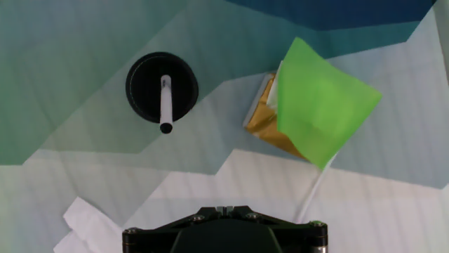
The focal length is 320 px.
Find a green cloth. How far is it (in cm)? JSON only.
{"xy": [327, 101], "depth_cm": 46.1}
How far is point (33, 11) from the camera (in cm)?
48.4
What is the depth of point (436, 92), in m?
0.520
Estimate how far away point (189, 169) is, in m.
0.517
